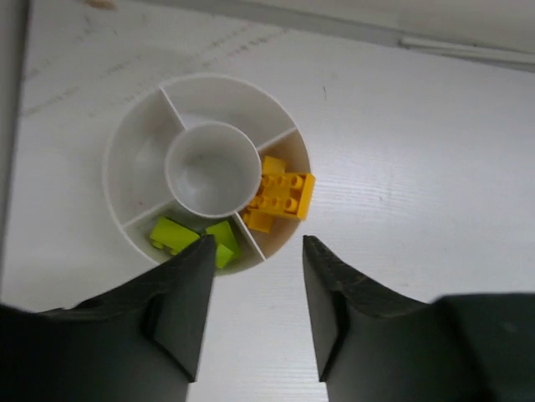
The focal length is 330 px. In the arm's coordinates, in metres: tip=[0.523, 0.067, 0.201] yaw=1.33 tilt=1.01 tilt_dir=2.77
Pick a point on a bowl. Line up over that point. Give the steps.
Bowl: pixel (134, 159)
Spot straight below the gripper: (233, 241)
Offset right in the picture ≈ -0.086 m
Offset up in the picture ≈ 0.072 m
Picture right, in the arm's axes = (cos(yaw), sin(yaw)) = (cos(1.33), sin(1.33)) = (0.238, 0.971)
Picture up, in the arm's axes = (-sin(yaw), cos(yaw)) = (-0.971, 0.238)
Move = offset right · picture right + offset up · picture up = -0.086 · (0.238, 0.971) + 0.072 · (-0.971, 0.238) = (-0.090, -0.066) m
Target = tip + move = (0.523, 0.067) + (-0.090, -0.066) = (0.433, 0.001) m
Distance to move = √((-0.090)² + (-0.066)²) = 0.112 m
Lined up before moving (within 0.02 m)? 0.112 ≥ 0.02, so no
